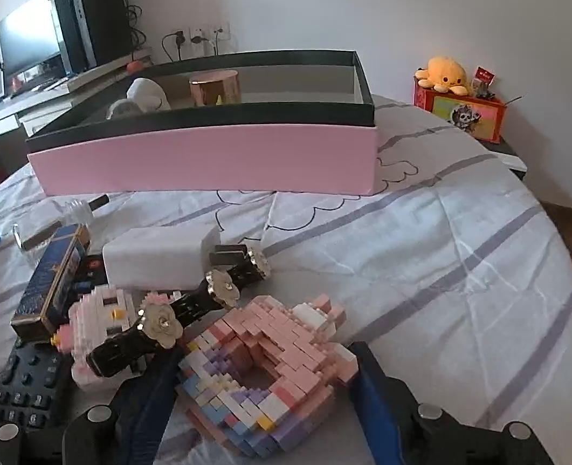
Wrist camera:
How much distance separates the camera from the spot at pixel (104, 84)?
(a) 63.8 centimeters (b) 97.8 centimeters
b
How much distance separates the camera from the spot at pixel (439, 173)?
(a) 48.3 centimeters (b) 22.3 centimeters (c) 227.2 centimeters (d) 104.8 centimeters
b
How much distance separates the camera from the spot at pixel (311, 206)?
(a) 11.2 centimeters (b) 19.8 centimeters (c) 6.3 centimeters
b
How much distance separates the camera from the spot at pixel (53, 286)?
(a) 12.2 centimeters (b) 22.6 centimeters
a
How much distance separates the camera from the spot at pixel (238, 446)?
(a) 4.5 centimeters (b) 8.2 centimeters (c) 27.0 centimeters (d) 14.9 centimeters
b
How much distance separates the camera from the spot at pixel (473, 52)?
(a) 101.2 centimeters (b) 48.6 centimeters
a
